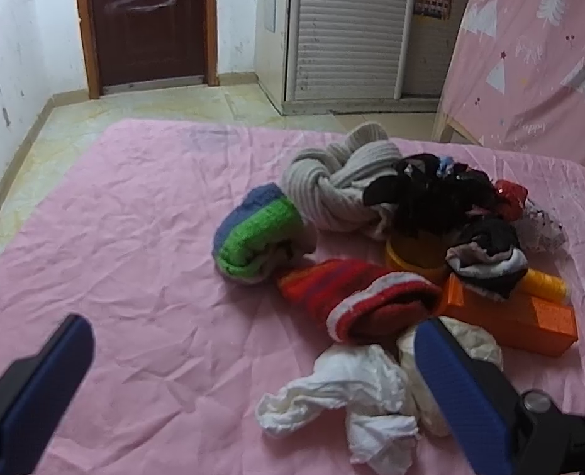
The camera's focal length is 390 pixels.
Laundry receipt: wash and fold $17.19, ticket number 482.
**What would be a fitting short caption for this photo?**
Assorted items piled on pink fabric

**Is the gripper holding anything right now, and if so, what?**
Nothing, its jaws are open

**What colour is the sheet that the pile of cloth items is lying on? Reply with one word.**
Pink

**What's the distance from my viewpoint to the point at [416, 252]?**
224 mm

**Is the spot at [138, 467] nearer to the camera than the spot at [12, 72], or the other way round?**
The spot at [138, 467]

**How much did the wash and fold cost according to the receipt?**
The wash and fold cost $17.19.

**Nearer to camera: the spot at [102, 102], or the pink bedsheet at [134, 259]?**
The pink bedsheet at [134, 259]

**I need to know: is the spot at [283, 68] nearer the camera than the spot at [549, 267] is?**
No

